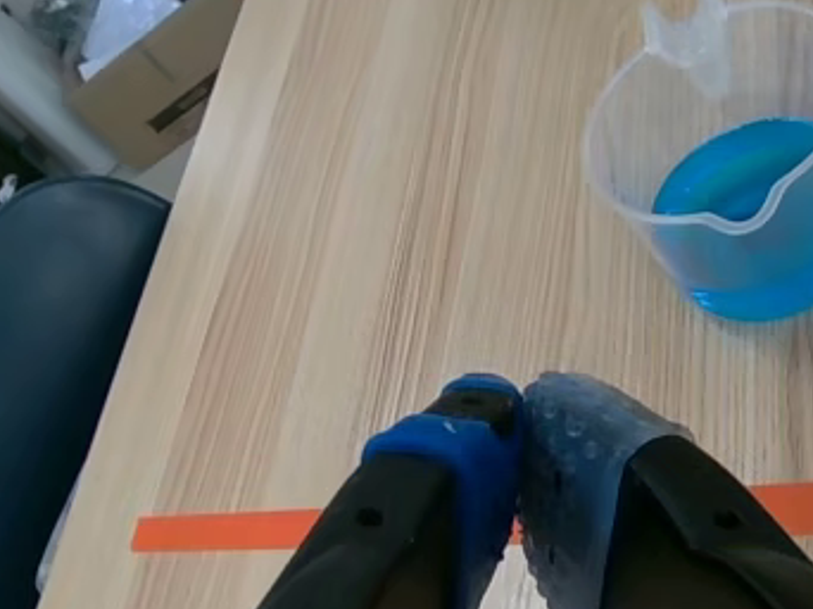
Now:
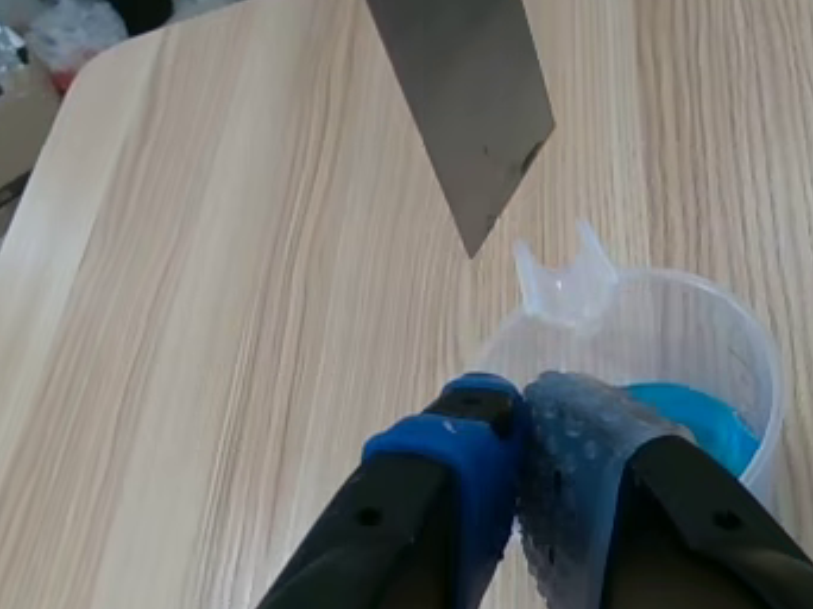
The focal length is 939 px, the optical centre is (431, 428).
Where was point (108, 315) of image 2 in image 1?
[303, 135]
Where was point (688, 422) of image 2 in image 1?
[794, 147]
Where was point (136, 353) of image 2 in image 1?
[328, 163]
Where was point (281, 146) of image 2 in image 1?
out of view
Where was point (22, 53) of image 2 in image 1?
out of view
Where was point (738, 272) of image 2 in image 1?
out of view
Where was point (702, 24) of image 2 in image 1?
out of view
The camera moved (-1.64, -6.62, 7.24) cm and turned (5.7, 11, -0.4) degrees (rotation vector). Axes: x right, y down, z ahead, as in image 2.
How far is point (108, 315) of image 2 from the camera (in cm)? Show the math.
Match in image 1: (303, 135)
Lens distortion: small
Without the rotation = (303, 135) rotated by (-5.7, -11, 0.4) degrees = (120, 223)
Parallax in y = 223 - 315 = -92 px
Pixels from centre = 223 - 428 = -205 px
Depth = (focal length * move down - pixels from centre * move ahead) / parallax = (939 * (-6.62) - (-205) * 7.24) / (-92) = (-6216.18 - (-1484.2)) / (-92) = -4731.98 / (-92) = 51.4 cm
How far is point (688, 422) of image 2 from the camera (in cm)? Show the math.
Match in image 1: (794, 147)
Lens distortion: small
Without the rotation = (794, 147) rotated by (-5.7, -11, 0.4) degrees = (594, 260)
Parallax in y = 260 - 422 = -162 px
Pixels from centre = 260 - 428 = -168 px
Depth = (focal length * move down - pixels from centre * move ahead) / parallax = (939 * (-6.62) - (-168) * 7.24) / (-162) = (-6216.18 - (-1216.32)) / (-162) = -4999.86 / (-162) = 30.9 cm
